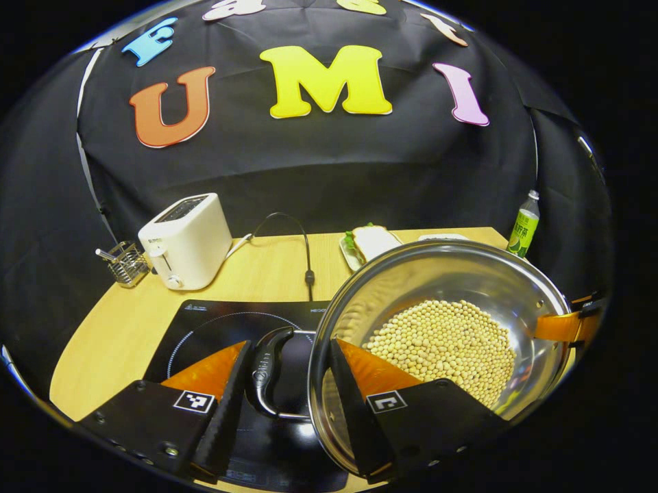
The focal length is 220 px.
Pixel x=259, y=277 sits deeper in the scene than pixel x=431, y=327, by 227 millimeters.
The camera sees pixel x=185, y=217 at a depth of 332 millimeters.
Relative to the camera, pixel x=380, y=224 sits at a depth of 665 millimeters.
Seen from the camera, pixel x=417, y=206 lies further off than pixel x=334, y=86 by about 212 millimeters.
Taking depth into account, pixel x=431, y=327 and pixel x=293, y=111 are 593 millimeters apart.
